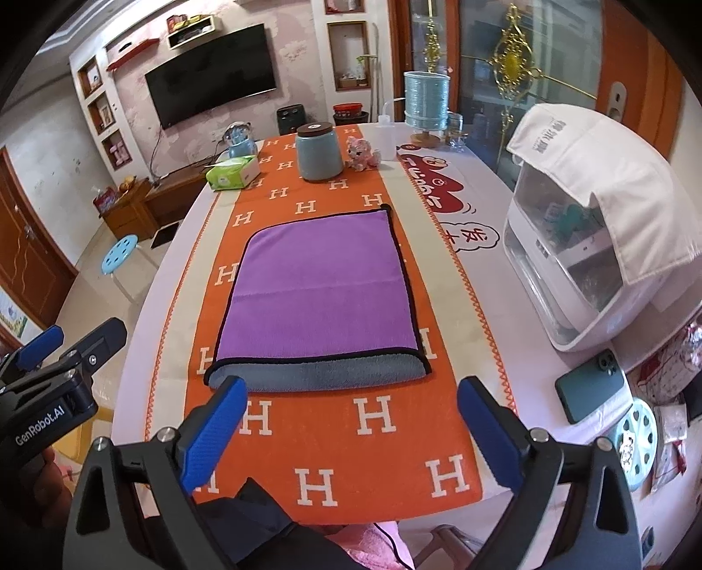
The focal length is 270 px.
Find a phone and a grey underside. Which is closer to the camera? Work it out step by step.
Phone: at (574, 394), depth ≈ 26.0 cm
Grey underside: at (381, 368), depth ≈ 31.6 cm
Depths: 26.0 < 31.6
Closer to the camera: phone
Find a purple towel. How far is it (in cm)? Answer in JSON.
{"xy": [320, 311], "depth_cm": 39.0}
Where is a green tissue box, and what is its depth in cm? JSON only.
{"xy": [232, 172], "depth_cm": 62.3}
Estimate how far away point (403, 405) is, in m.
0.301
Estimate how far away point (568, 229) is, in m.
0.304
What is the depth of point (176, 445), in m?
0.062
